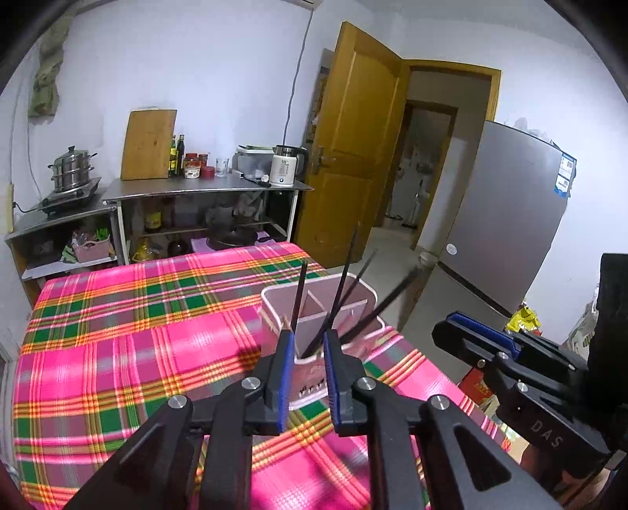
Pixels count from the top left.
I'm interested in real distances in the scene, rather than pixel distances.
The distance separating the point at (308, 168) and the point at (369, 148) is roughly 1.9 feet.
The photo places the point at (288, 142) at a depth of 5.4 feet.
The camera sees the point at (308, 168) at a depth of 4.7 feet.
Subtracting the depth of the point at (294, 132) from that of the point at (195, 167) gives -1.2 feet.
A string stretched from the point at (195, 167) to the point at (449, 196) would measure 8.9 feet.
